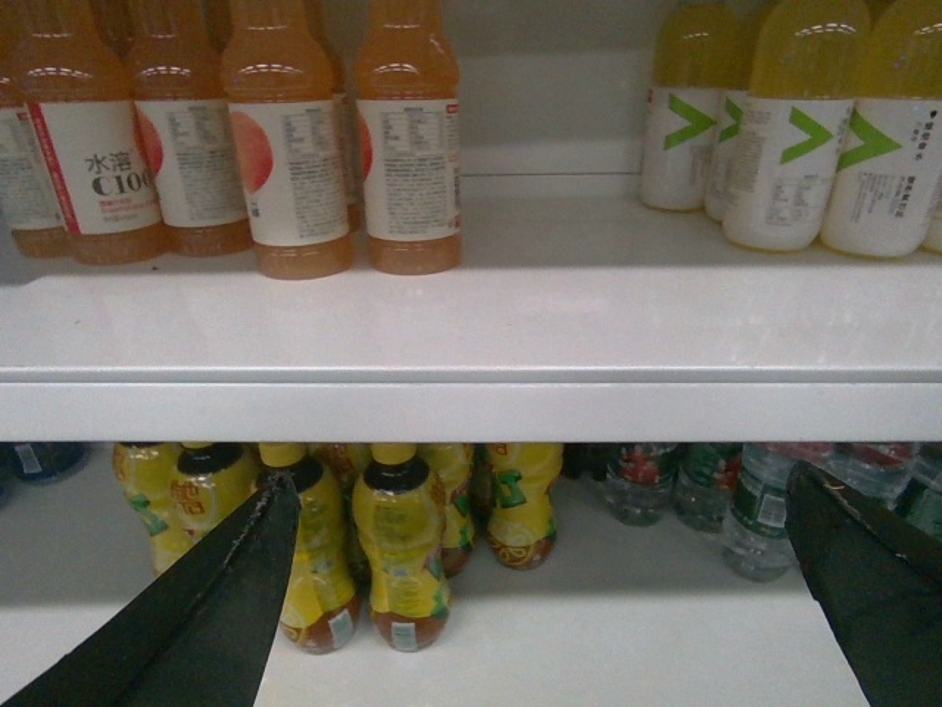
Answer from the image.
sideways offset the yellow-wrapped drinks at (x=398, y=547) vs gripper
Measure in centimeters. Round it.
About 7 centimeters to the left, I think.
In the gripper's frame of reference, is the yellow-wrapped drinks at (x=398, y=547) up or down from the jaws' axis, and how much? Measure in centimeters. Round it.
It's 24 centimeters down in the gripper's frame.
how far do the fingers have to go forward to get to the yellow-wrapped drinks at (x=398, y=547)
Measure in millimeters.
212 millimeters.
